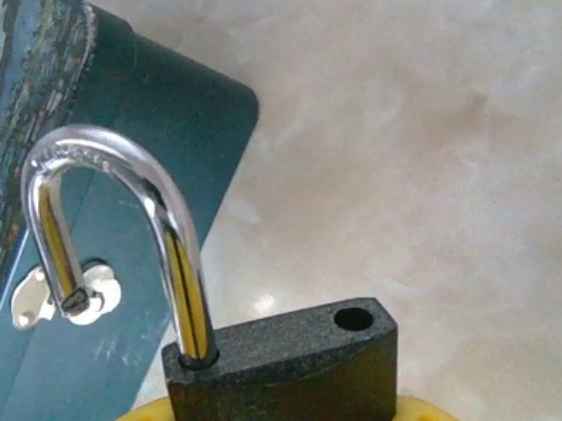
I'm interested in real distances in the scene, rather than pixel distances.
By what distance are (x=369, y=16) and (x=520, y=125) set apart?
0.211 feet

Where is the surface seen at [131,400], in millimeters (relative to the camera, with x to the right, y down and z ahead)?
(-61, 78, 225)

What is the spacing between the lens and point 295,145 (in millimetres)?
198

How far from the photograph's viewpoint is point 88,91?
0.154 metres

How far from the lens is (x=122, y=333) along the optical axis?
0.664 feet

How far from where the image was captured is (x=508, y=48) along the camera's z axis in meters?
0.157

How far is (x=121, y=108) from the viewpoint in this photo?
0.536 ft

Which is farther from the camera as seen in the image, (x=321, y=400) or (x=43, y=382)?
(x=43, y=382)

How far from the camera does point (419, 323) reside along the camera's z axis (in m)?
0.162

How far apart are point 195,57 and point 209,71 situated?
2.01 inches

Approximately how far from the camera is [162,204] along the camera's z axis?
0.242ft

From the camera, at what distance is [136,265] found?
193 mm

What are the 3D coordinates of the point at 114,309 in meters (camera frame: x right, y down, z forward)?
(-0.059, 0.035, 0.195)

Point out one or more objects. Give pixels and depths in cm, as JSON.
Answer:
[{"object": "dark grey padlock", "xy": [280, 411], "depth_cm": 7.5}, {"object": "white hasp", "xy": [102, 282], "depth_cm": 18.5}]

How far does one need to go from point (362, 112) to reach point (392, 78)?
0.014 meters

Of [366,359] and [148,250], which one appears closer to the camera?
[366,359]

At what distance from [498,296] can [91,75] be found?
0.412 feet
